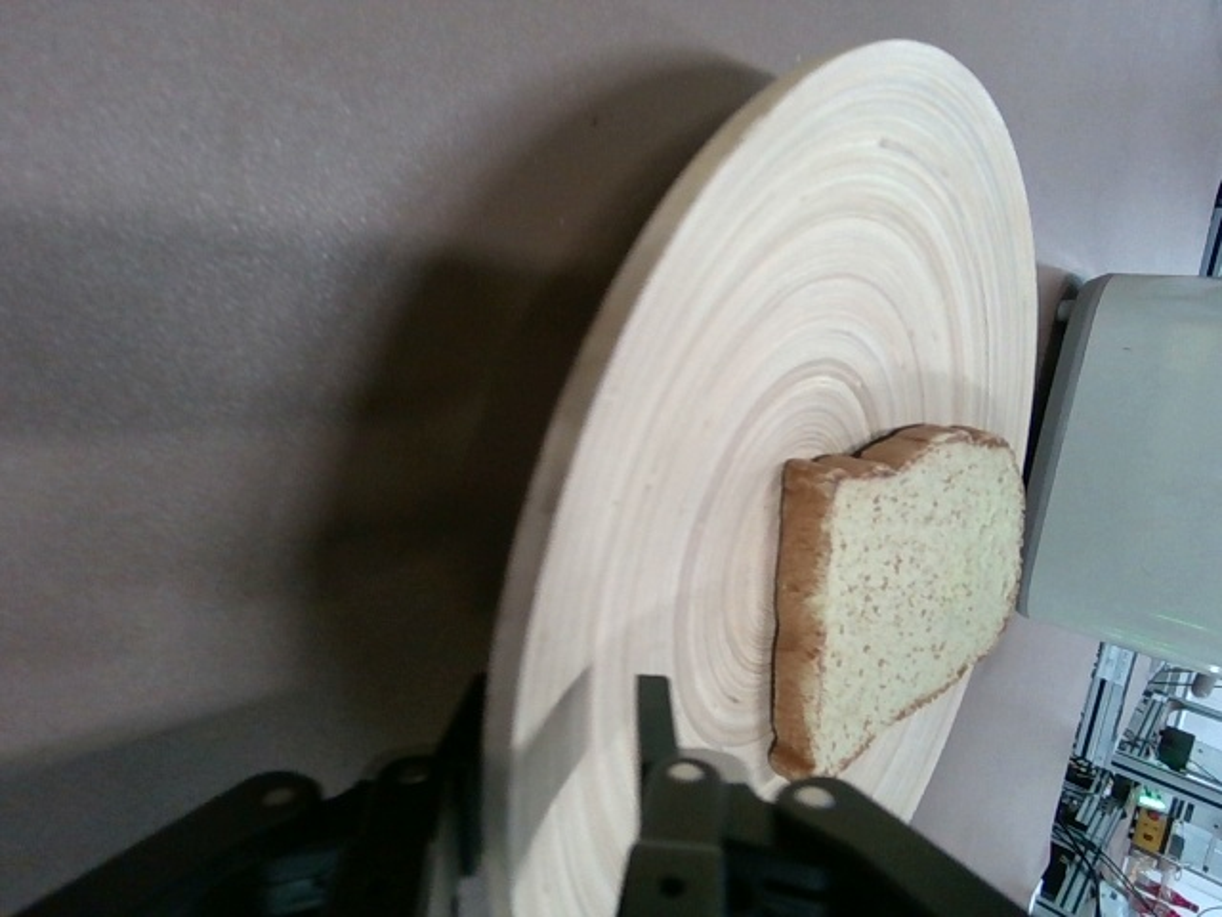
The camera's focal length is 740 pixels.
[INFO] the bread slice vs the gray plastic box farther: the gray plastic box
